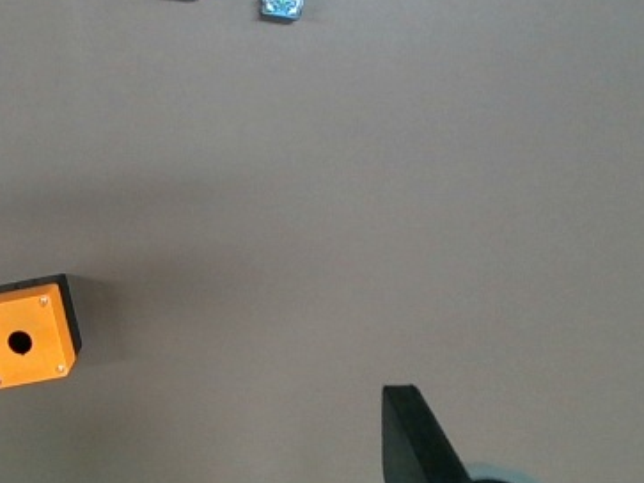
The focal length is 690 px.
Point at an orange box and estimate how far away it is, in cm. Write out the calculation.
Position in the image: (27, 324)
Opposite edges: (16, 284), (38, 381)
Span in pixels = sqrt((38 - 16)^2 + (381 - 284)^2) = 99 px
True span ≈ 8.9 cm
Distance = focal length * true span / span in pixels = 690 * 8.9 / 99 = 62.0 cm
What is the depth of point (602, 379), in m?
0.672
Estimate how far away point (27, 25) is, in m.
0.633
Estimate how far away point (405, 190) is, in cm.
64.9
